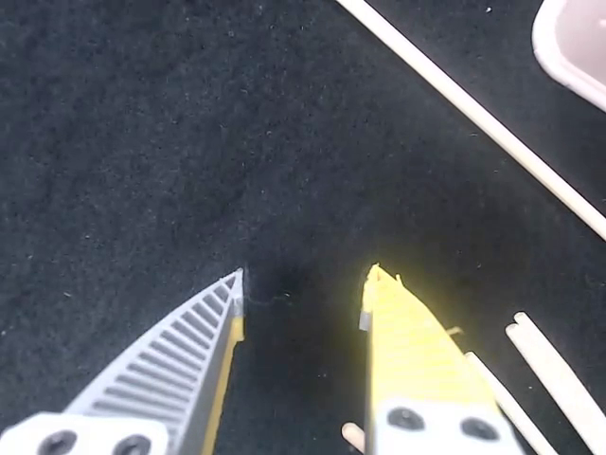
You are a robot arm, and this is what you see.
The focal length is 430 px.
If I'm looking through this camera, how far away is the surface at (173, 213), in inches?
6 inches
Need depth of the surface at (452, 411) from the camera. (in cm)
8 centimeters
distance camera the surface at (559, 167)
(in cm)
16 centimeters
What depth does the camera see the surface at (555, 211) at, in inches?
6 inches
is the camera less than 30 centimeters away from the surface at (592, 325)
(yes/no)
yes
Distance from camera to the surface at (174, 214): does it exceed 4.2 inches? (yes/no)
yes
